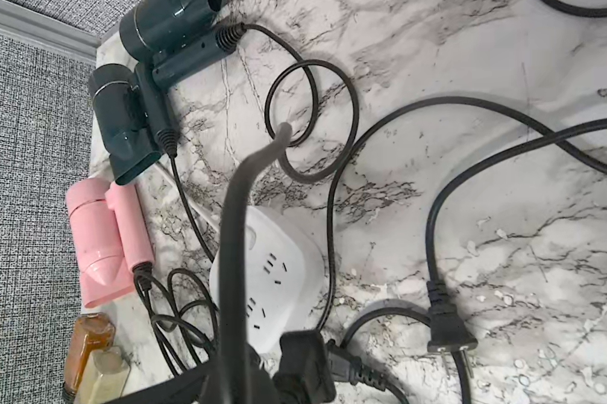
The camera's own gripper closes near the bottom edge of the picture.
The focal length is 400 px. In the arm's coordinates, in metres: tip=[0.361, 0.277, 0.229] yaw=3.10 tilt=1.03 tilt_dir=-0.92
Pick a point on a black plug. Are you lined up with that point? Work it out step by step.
Black plug: at (453, 339)
Going straight down, the gripper lands at: (513, 330)
Error right in the picture ≈ -0.028 m
Error up in the picture ≈ -0.005 m
Picture right, in the arm's axes = (cos(yaw), sin(yaw)) = (cos(3.10), sin(3.10)) = (-0.999, 0.042)
Picture up, in the arm's axes = (-sin(yaw), cos(yaw)) = (-0.042, -0.999)
Move = error right × picture right + error up × picture up = -0.028 × (-0.999, 0.042) + (-0.005) × (-0.042, -0.999) = (0.028, 0.004) m
New position = tip + move = (0.361, 0.277) + (0.028, 0.004) = (0.389, 0.281) m
Distance to move = √(0.028² + 0.004²) = 0.028 m
Lined up (within 0.02 m)? 0.028 ≥ 0.02, so no
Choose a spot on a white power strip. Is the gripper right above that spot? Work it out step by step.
White power strip: at (284, 259)
Going straight down, the gripper lands at: (513, 330)
Error right in the picture ≈ -0.149 m
Error up in the picture ≈ 0.042 m
Picture right, in the arm's axes = (cos(yaw), sin(yaw)) = (cos(3.10), sin(3.10)) = (-0.999, 0.042)
Picture up, in the arm's axes = (-sin(yaw), cos(yaw)) = (-0.042, -0.999)
Move = error right × picture right + error up × picture up = -0.149 × (-0.999, 0.042) + 0.042 × (-0.042, -0.999) = (0.147, -0.048) m
New position = tip + move = (0.361, 0.277) + (0.147, -0.048) = (0.508, 0.229) m
Distance to move = √(0.147² + (-0.048)²) = 0.155 m
Lined up (within 0.02 m)? 0.155 ≥ 0.02, so no
